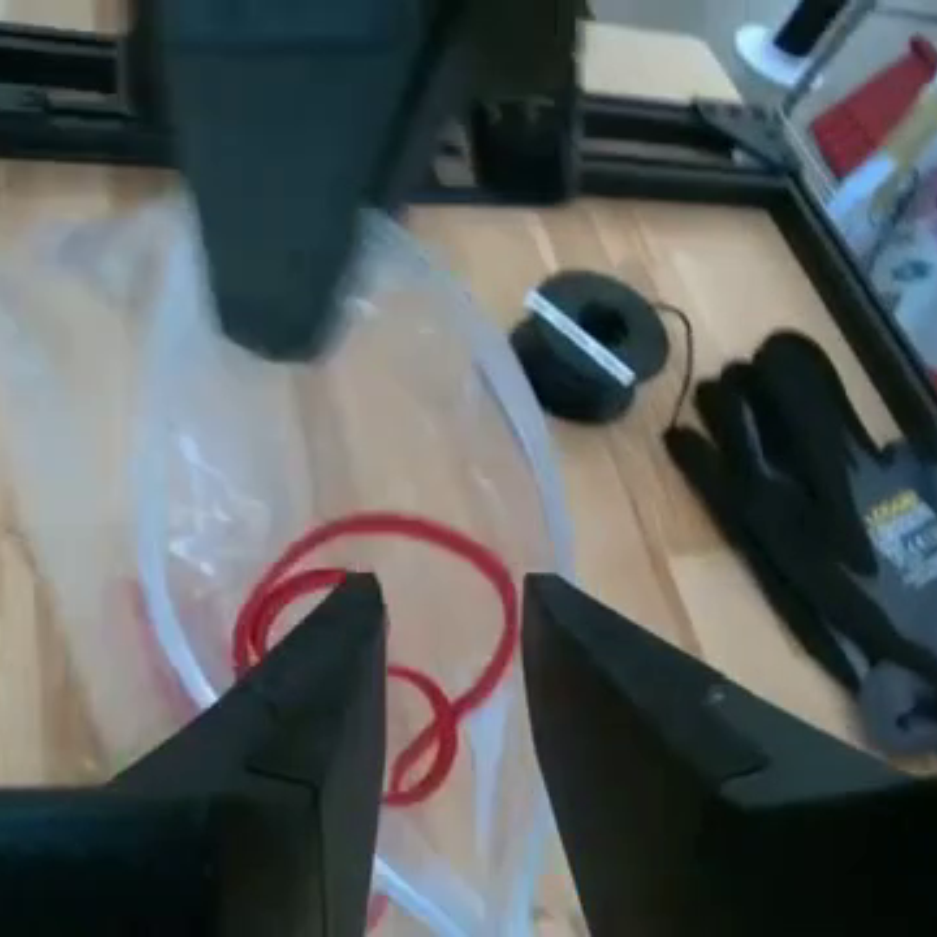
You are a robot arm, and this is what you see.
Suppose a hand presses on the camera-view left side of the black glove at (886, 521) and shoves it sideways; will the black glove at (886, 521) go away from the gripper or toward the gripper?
away from the gripper

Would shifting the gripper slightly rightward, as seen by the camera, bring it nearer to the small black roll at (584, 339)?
yes

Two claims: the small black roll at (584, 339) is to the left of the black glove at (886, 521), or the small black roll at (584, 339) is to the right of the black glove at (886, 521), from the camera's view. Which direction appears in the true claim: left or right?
left

